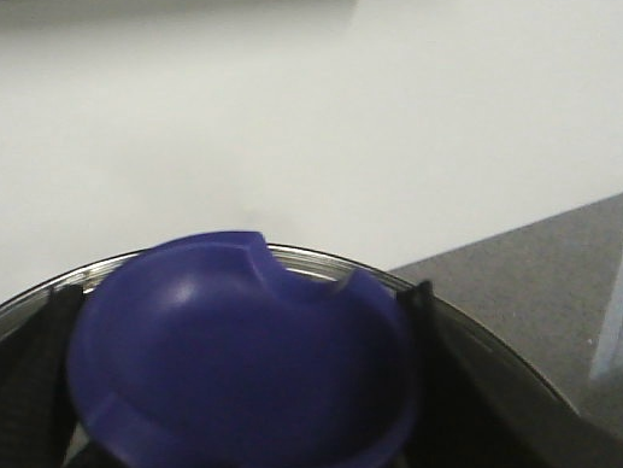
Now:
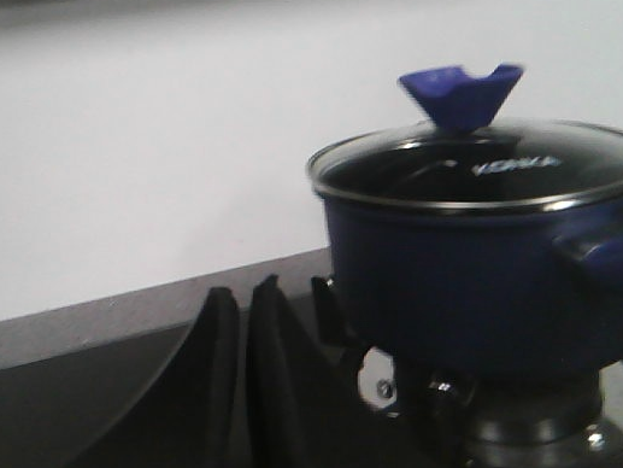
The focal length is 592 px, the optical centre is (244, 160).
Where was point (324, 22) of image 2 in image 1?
[131, 66]
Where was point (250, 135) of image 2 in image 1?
[10, 231]
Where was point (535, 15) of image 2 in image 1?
[409, 61]
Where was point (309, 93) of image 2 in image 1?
[106, 167]
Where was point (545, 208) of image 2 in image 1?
out of view
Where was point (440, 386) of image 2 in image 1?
out of view
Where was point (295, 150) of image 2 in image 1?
[85, 244]
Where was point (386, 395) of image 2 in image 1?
out of view
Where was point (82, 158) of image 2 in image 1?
out of view
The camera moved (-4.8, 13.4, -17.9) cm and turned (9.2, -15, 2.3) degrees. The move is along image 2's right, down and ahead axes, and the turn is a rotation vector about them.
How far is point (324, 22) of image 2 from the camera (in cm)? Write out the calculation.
Match in image 1: (131, 66)
Lens distortion: small
Without the rotation = (131, 66) rotated by (-9.2, 15, -2.3) degrees = (286, 164)
Parallax in y = 164 - 22 = 142 px
Pixels from centre = 164 - 160 = 4 px
Depth = (focal length * move down - pixels from centre * move ahead) / parallax = (592 * 13.4 - 4 * (-17.9)) / 142 = (7932.8 - (-71.6)) / 142 = 8004.4 / 142 = 56.4 cm
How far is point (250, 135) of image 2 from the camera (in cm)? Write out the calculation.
Match in image 1: (10, 231)
Lens distortion: small
Without the rotation = (10, 231) rotated by (-9.2, 15, -2.3) degrees = (176, 329)
Parallax in y = 329 - 135 = 194 px
Pixels from centre = 329 - 160 = 169 px
Depth = (focal length * move down - pixels from centre * move ahead) / parallax = (592 * 13.4 - 169 * (-17.9)) / 194 = (7932.8 - (-3025.1)) / 194 = 10957.9 / 194 = 56.5 cm
